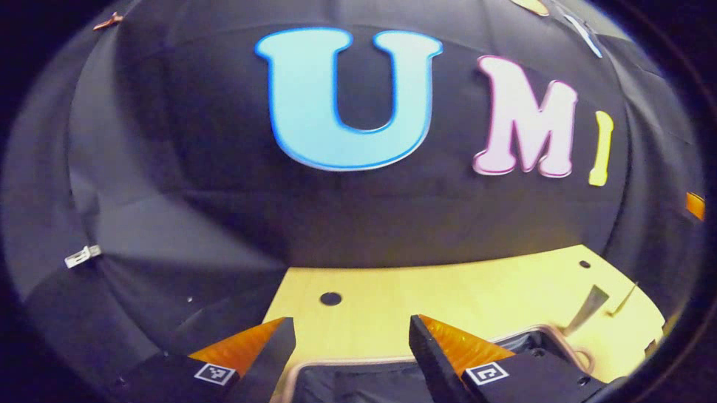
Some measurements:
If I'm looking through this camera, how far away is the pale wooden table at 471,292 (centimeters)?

about 52.8 cm

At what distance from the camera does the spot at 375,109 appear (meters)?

about 0.375 m

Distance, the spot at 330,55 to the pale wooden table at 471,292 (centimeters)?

about 67.1 cm

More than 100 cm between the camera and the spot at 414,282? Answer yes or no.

no

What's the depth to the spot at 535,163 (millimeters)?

about 426 mm

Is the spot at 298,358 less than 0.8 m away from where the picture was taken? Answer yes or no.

yes

